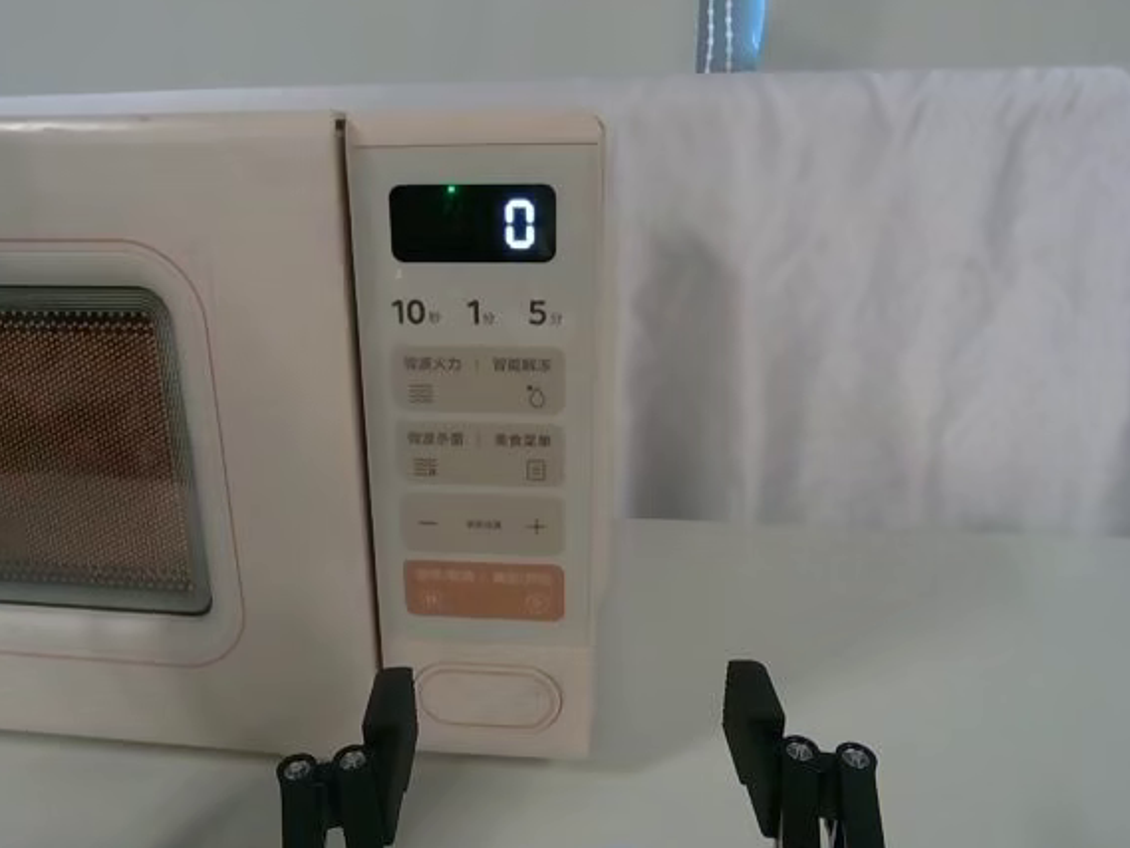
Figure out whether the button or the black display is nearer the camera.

The black display is closest.

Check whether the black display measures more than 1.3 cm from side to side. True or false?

true

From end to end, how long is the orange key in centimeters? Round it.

I'd say 6 cm.

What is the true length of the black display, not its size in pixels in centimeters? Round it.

Roughly 5 cm.

